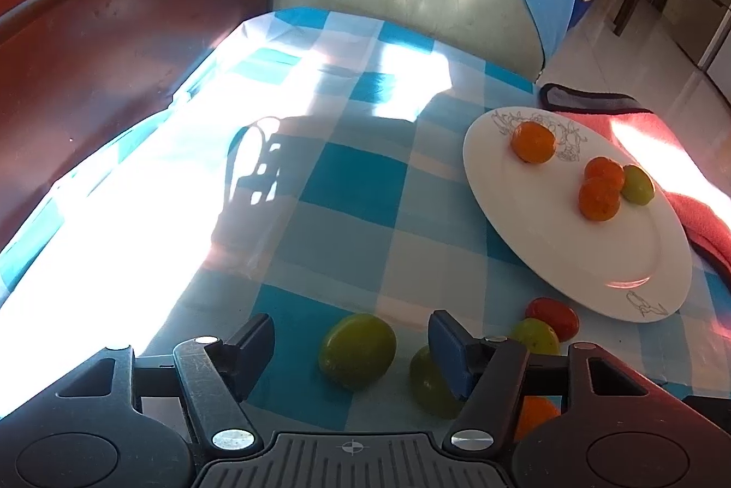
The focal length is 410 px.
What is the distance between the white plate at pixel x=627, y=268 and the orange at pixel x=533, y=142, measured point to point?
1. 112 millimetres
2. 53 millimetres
1. 112 millimetres
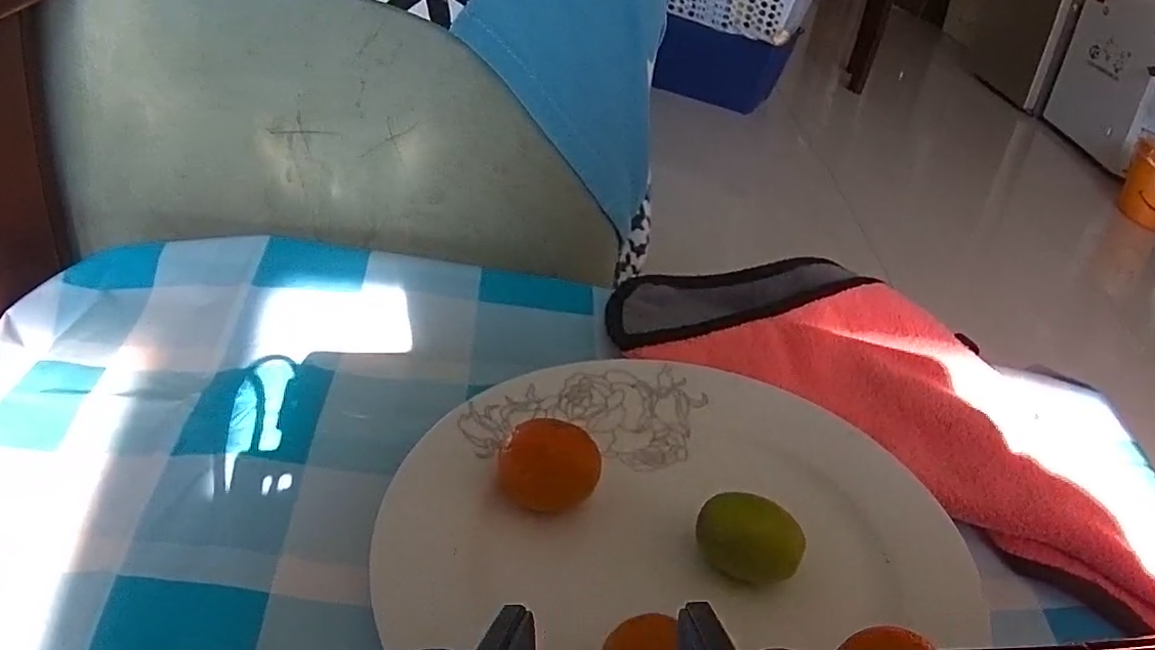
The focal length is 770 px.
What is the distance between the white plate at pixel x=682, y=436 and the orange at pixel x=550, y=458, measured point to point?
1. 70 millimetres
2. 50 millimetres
1. 70 millimetres
